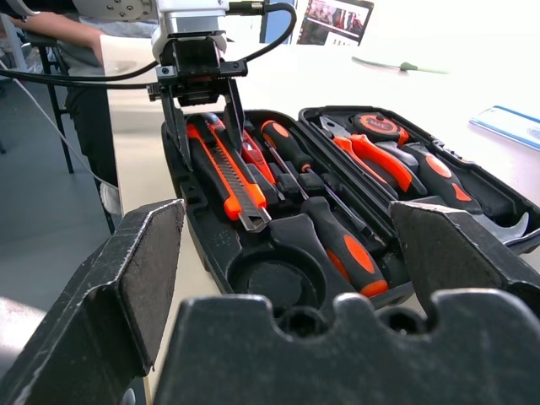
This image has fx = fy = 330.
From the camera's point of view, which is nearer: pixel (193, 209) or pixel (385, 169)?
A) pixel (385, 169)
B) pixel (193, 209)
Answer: B
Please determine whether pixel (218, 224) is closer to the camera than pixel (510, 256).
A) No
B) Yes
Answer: A
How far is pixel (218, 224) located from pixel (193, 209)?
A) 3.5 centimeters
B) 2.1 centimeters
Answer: B
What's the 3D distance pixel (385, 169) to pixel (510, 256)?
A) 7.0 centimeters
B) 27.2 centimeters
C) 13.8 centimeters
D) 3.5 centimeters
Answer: B
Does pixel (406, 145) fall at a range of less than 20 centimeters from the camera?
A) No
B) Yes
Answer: A
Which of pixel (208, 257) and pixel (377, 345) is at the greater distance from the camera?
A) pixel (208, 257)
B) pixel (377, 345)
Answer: A
